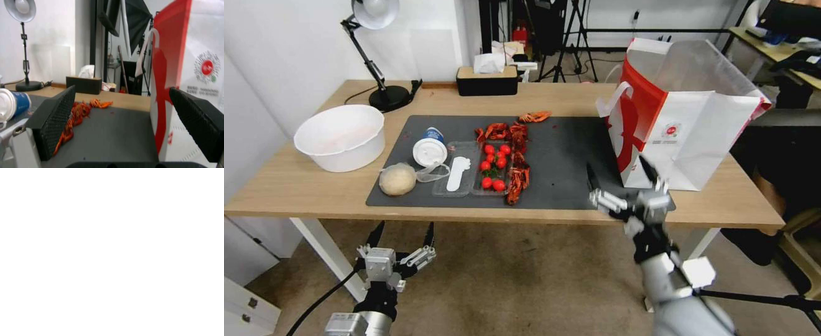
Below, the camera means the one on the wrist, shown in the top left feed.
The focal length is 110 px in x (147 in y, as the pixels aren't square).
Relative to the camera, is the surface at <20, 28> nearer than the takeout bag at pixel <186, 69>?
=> No.
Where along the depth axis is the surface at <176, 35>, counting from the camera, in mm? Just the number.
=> 221
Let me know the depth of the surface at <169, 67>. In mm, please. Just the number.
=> 244
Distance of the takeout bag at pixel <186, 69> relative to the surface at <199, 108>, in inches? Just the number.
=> 6.1
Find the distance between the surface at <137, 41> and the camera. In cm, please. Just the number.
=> 132.1
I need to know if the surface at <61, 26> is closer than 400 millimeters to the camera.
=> No.
